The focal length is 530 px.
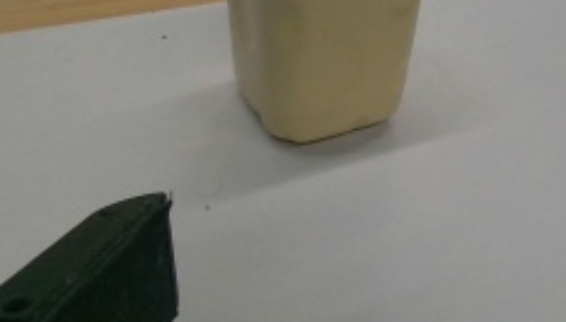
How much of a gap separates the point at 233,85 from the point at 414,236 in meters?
0.151

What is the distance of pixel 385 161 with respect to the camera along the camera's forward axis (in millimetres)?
280

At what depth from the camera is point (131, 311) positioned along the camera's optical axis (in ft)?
0.269

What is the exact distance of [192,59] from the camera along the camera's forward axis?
1.158 ft

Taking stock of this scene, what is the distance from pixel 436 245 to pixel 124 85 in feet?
0.679

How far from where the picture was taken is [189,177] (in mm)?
273

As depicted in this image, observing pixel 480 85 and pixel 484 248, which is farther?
pixel 480 85

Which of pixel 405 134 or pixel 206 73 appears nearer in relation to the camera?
pixel 405 134

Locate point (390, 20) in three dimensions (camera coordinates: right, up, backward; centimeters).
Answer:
(5.2, 6.7, -24.8)

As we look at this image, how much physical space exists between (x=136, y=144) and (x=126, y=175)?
0.024 m

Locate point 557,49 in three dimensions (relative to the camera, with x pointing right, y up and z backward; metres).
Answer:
(0.203, 0.083, -0.368)

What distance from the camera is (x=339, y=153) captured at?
0.285 meters

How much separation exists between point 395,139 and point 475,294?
4.15 inches

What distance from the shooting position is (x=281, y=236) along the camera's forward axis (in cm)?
24.4

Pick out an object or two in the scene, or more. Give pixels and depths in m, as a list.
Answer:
- cup (325, 8): 0.231 m

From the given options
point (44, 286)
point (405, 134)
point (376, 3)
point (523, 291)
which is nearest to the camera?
point (44, 286)

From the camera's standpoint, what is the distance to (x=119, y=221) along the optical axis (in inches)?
3.40

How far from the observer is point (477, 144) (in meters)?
0.290
